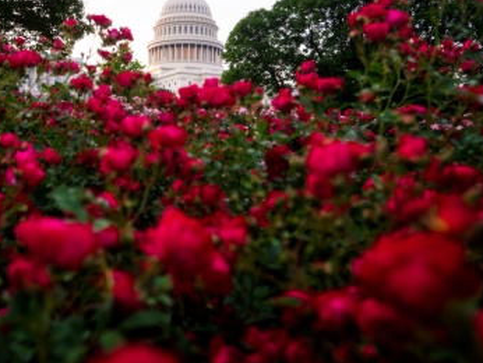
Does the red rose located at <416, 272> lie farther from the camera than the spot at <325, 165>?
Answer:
No
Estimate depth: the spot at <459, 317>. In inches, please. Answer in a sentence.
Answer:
The spot at <459, 317> has a depth from the camera of 10 inches.
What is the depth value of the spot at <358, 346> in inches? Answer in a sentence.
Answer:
From the lens, the spot at <358, 346> is about 11 inches away.
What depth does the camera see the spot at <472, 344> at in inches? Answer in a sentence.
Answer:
The image puts the spot at <472, 344> at a depth of 10 inches.
